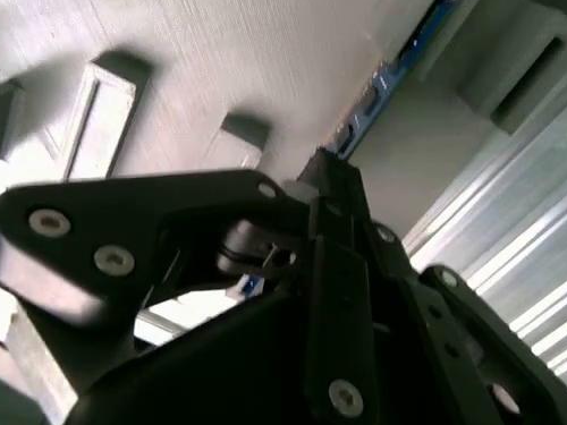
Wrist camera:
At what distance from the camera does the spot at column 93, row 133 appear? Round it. 16 cm.
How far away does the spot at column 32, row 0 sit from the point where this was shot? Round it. 15 cm.
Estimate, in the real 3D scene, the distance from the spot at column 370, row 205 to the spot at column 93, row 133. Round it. 11 cm.
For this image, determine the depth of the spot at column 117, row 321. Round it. 7 cm.
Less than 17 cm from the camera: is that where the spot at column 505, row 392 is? Yes.
